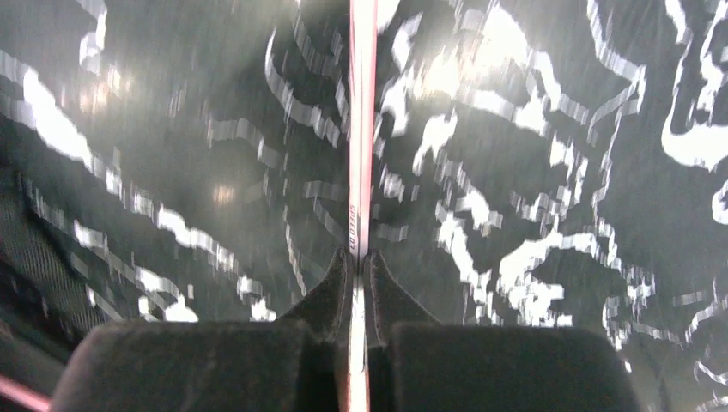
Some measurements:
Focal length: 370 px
Input: Which is farther away in this picture, the spot at pixel column 167, row 73 or the spot at pixel column 217, row 301? Return JSON.
Output: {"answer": "spot at pixel column 217, row 301"}
Input: Tell me how far into the scene the spot at pixel column 500, row 71 sits, measured from the camera. I need it in centimeters. Return JSON.
Output: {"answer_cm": 12.2}
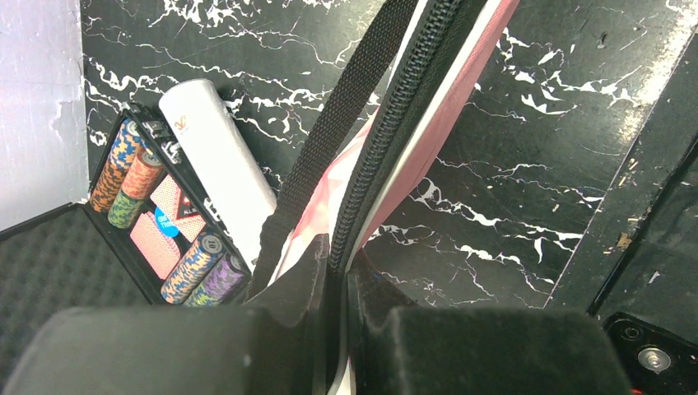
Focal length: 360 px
Input: Which is farther away in this picture, the spot at pixel column 147, row 121 or the spot at pixel column 514, row 95? Return JSON.
Output: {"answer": "spot at pixel column 147, row 121"}
Input: Tell me how far into the scene the spot at pixel column 46, row 144 sits, measured from the camera. I need it in centimeters. Return JSON.
Output: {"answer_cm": 55.6}
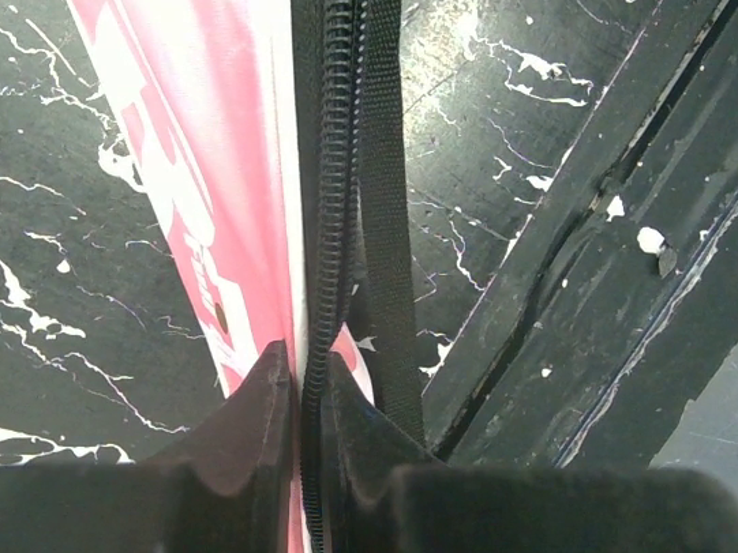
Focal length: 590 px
Input: Which is farther away in this picture, the spot at pixel column 504, row 529 or the spot at pixel column 62, row 27? Return JSON.
Output: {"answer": "spot at pixel column 62, row 27"}
Input: Tell me how far into the scene the spot at pixel column 37, row 379 sits, measured from the camera. I need it in centimeters. Return JSON.
Output: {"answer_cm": 27.9}
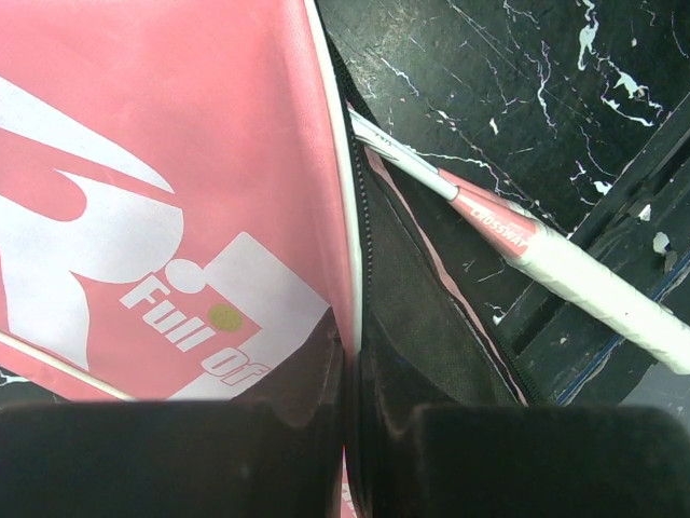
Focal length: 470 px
Input: Which is farther away in this picture, the spot at pixel column 174, row 123 or the spot at pixel column 470, row 236? Return JSON.
Output: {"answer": "spot at pixel column 470, row 236"}
Input: Tell me how far into the scene the spot at pixel column 607, row 128 sits, measured from the camera. I need it in centimeters. Return JSON.
Output: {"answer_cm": 25.3}
